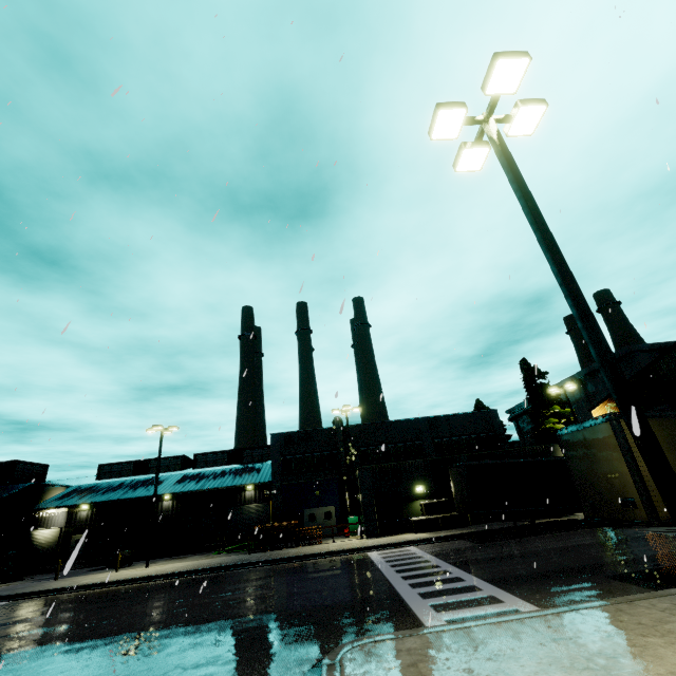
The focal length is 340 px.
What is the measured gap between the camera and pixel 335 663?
237 inches

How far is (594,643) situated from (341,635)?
5.28 m

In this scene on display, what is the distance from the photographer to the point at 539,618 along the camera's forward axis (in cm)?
695

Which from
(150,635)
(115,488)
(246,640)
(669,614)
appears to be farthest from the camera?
(115,488)

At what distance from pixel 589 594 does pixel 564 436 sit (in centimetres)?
441

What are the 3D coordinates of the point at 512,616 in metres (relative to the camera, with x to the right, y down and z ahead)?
(3.70, 5.90, 7.16)

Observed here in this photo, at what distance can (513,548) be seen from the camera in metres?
16.0

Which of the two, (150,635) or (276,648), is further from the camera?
(150,635)

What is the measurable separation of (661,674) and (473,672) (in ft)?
8.08

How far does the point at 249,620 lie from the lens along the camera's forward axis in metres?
10.2

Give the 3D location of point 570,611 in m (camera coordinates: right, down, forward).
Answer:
(4.90, 5.74, 7.11)

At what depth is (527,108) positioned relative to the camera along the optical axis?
7.26m

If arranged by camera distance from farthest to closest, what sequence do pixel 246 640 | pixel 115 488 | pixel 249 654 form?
pixel 115 488, pixel 246 640, pixel 249 654

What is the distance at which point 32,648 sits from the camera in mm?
10141

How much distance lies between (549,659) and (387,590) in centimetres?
730

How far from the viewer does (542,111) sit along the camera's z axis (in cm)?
736

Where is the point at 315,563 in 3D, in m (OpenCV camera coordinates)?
(-1.27, 12.59, 18.88)

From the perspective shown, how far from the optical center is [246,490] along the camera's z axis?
132 feet

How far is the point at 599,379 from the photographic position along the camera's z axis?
47000 millimetres

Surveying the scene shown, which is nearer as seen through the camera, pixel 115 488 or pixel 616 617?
pixel 616 617

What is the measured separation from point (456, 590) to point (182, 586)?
14.0 m

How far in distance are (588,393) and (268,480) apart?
152ft

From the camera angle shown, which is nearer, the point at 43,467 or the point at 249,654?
the point at 249,654
